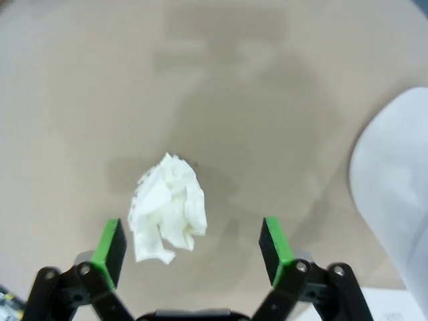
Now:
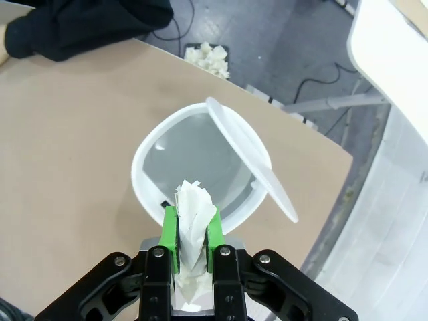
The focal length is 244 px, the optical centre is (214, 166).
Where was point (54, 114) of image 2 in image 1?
[154, 67]
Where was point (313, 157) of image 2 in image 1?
out of view
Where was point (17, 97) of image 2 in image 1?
[55, 37]
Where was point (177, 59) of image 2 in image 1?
out of view
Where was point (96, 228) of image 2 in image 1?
[238, 270]
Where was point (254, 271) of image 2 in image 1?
on the gripper
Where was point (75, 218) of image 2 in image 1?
[200, 258]
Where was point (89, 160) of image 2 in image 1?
[242, 167]
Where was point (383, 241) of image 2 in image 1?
out of view
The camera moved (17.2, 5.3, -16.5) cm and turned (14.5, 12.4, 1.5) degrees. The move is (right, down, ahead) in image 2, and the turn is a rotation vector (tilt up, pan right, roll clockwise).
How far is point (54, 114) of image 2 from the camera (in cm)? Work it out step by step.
Match in image 1: (154, 67)
Lens distortion: too large to triangulate
Estimated depth ~ 31.2 cm
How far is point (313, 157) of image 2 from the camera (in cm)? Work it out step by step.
Match in image 1: out of view, so can't triangulate
Estimated depth ~ 40.9 cm
